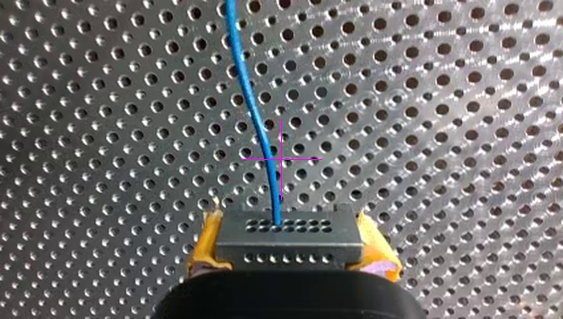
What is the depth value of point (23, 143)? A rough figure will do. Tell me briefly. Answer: About 31 cm from the camera.
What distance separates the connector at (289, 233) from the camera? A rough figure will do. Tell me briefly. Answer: Around 11 cm.
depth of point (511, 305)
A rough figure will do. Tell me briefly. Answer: Its depth is about 32 cm.
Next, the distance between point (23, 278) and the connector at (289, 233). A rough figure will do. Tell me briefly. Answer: I'd say 36 cm.
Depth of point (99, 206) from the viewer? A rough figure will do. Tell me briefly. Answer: Estimated at 33 cm.
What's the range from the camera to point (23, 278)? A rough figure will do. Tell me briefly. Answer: About 36 cm.
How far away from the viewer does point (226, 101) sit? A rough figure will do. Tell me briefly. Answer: That's 29 cm.
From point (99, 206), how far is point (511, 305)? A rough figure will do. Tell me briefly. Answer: I'd say 34 cm.
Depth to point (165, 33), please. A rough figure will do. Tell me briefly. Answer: I'd estimate 27 cm.
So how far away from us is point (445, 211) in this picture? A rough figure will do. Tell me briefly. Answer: Approximately 30 cm.
